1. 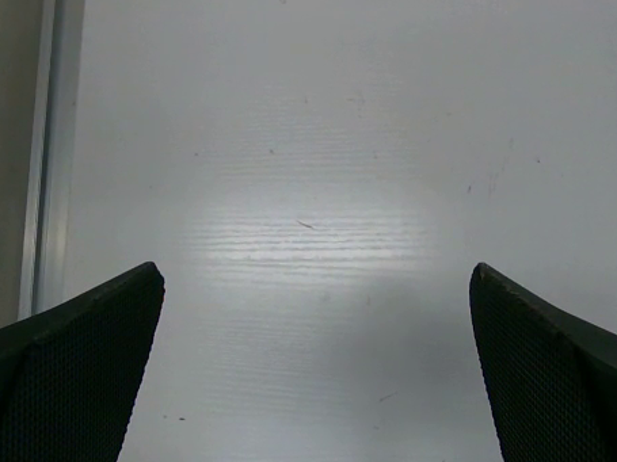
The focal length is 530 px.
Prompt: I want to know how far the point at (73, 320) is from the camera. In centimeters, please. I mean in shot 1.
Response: 10.3 centimeters.

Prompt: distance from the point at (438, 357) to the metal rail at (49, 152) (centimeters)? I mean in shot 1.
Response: 31.9 centimeters.

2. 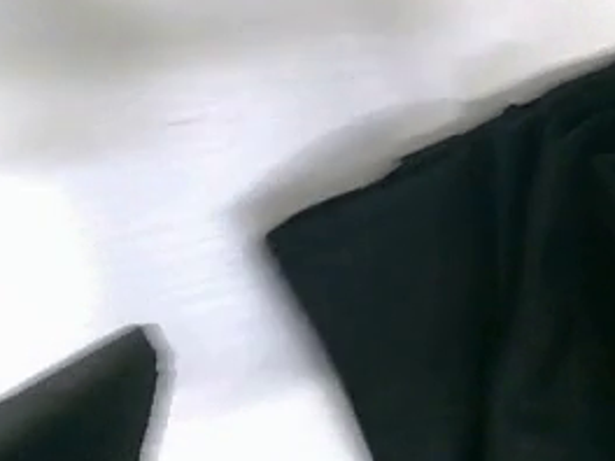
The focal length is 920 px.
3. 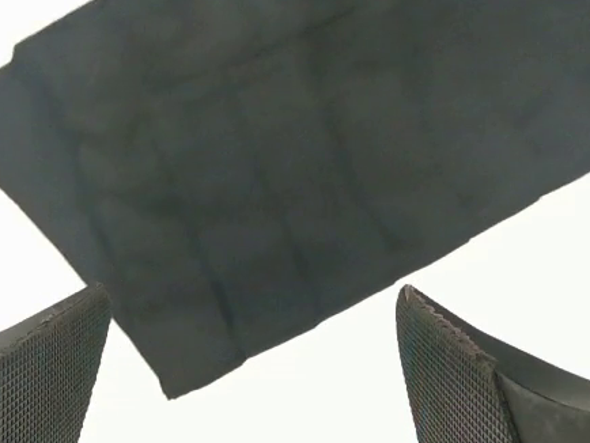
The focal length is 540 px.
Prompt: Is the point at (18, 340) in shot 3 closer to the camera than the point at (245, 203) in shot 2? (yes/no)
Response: Yes.

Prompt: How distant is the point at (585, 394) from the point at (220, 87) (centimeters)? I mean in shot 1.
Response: 35.4 centimeters.

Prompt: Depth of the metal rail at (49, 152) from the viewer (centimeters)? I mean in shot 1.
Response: 40.4 centimeters.

